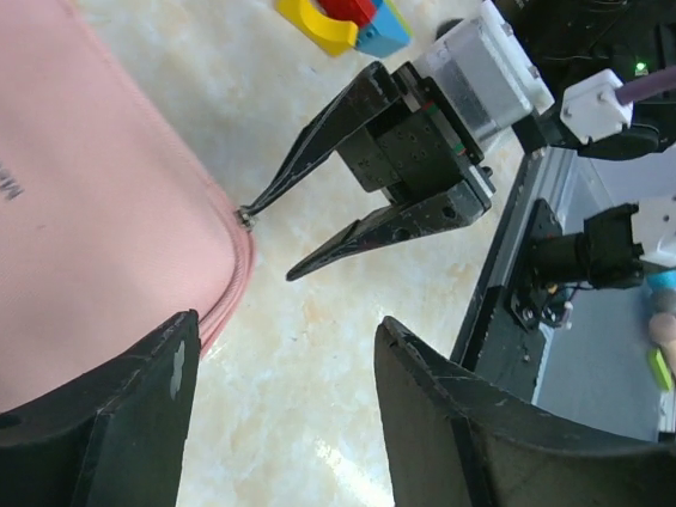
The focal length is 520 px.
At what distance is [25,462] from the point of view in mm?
49

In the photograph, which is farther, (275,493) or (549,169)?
(549,169)

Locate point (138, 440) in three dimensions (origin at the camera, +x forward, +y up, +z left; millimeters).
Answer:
(87, -33, 35)

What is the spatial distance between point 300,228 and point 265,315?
0.081 m

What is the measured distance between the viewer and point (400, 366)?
0.114 meters

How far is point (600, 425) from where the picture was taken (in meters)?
0.773

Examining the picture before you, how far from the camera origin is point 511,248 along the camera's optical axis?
672 millimetres

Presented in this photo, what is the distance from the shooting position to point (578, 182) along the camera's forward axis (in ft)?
2.868

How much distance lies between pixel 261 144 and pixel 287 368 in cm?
17.8

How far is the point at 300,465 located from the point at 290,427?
0.100ft

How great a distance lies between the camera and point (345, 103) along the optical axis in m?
0.264

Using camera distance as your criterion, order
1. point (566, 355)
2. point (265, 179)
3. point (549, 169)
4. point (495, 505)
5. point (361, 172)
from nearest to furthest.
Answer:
point (495, 505) < point (361, 172) < point (265, 179) < point (566, 355) < point (549, 169)

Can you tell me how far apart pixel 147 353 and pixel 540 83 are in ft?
0.585

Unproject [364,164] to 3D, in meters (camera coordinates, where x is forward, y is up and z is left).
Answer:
(0.315, 0.053, -0.015)

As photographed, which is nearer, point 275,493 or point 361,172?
point 361,172

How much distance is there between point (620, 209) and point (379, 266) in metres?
0.302

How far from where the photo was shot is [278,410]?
1.252ft

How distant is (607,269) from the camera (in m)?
0.610

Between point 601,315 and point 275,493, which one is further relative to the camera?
point 601,315

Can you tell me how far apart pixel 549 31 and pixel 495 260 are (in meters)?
0.411

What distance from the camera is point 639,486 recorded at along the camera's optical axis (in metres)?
0.044

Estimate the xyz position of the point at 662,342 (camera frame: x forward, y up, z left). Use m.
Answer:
(0.963, -0.157, -0.565)

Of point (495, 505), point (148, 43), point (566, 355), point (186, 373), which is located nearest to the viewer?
point (495, 505)
